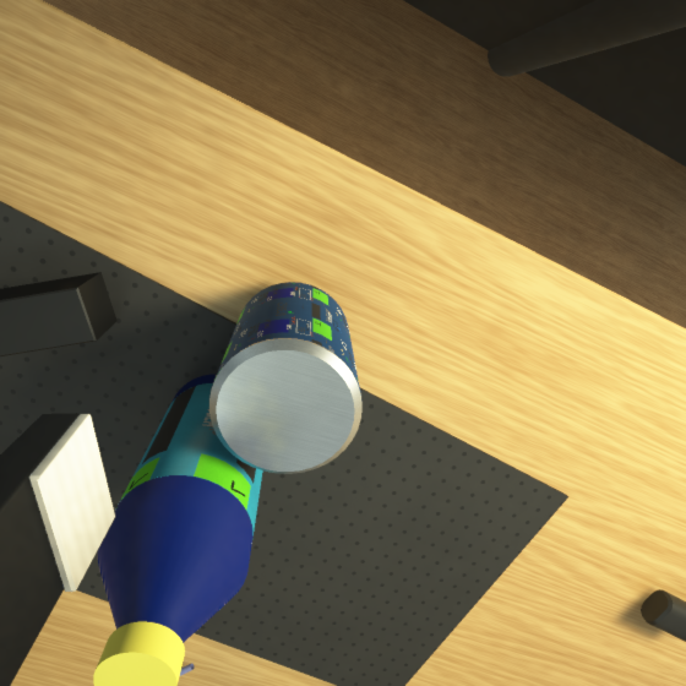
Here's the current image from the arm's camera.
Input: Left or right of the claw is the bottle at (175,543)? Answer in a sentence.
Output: The bottle at (175,543) lies to the gripper's left.
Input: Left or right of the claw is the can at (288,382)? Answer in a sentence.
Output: The can at (288,382) lies to the gripper's left.
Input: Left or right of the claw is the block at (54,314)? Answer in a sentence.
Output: The block at (54,314) lies to the gripper's left.
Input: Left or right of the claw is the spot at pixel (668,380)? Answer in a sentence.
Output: The spot at pixel (668,380) lies to the gripper's right.
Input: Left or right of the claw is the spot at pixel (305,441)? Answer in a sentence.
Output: The spot at pixel (305,441) lies to the gripper's left.
